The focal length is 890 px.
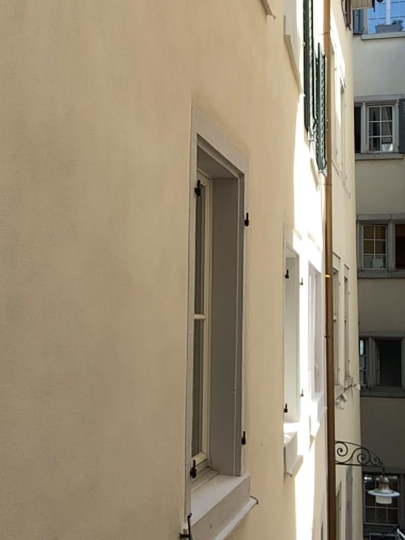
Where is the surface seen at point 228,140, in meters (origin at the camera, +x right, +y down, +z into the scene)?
(0.13, -0.63, 4.35)

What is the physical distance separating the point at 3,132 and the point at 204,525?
7.93ft

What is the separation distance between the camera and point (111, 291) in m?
2.61

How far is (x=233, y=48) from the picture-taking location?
4277mm

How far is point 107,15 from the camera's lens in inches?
99.6

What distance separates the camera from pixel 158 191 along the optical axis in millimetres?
3056

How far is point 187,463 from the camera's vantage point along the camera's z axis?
392cm

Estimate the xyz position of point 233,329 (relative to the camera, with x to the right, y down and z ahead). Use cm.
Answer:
(17, 32, 483)

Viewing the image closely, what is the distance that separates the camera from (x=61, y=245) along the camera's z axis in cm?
222

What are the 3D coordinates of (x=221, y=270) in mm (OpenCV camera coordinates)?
(96, 2, 4691)

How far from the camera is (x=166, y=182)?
314 centimetres

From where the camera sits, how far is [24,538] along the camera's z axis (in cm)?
199

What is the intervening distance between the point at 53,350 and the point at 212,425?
2558mm

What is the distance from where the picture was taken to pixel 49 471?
2.14m
